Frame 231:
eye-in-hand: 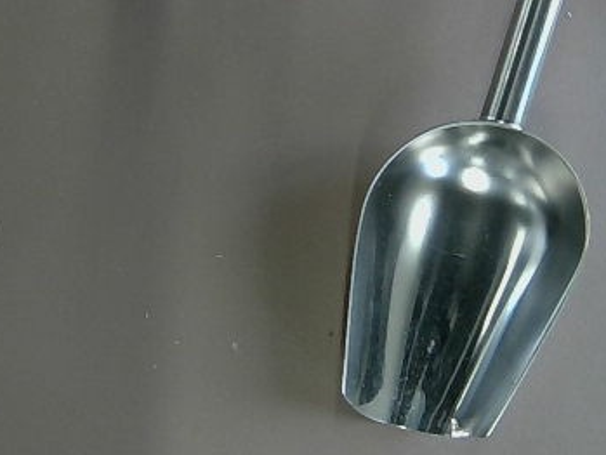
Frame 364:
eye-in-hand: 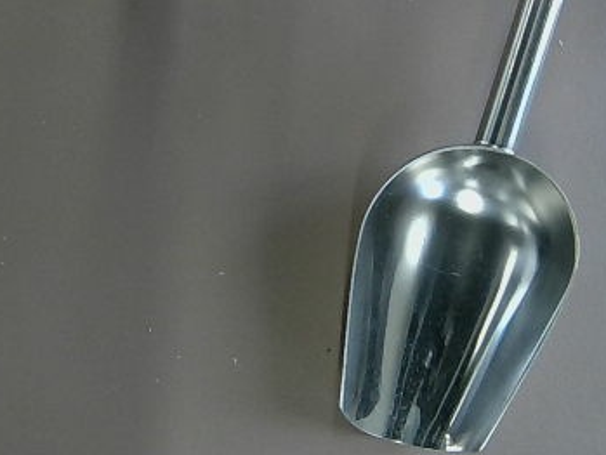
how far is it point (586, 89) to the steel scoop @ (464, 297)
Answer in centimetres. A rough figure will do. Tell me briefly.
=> About 12 cm, straight-line.
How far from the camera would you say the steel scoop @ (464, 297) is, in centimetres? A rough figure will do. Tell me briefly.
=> 38 cm, roughly.
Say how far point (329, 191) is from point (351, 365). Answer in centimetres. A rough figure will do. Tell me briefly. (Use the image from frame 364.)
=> Estimated: 8 cm.
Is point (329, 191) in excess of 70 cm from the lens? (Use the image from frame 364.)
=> no
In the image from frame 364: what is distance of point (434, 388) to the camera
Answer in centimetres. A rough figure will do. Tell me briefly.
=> It's roughly 38 cm from the lens.
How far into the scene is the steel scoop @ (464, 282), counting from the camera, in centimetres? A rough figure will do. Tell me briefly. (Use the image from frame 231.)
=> Roughly 36 cm from the viewpoint.
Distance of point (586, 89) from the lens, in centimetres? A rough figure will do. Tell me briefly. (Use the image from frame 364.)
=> 40 cm, roughly.
